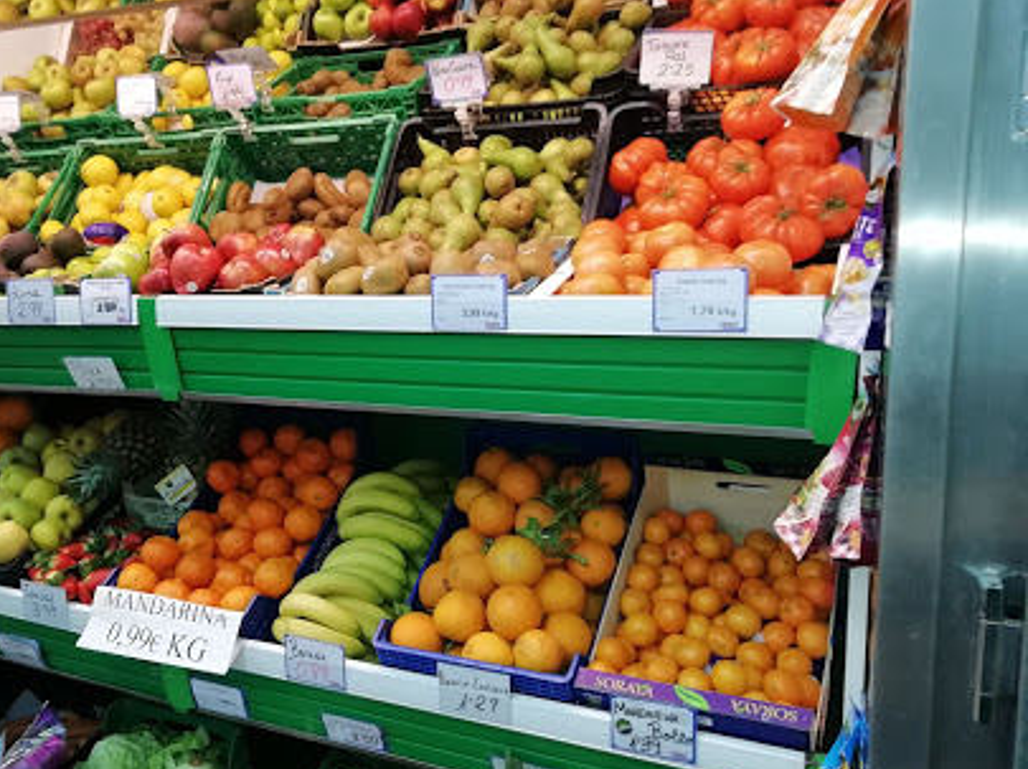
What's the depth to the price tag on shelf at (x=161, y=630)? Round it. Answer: 1.6 meters
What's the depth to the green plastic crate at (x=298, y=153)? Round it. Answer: 2.0 meters
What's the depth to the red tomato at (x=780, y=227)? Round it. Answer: 1.3 meters
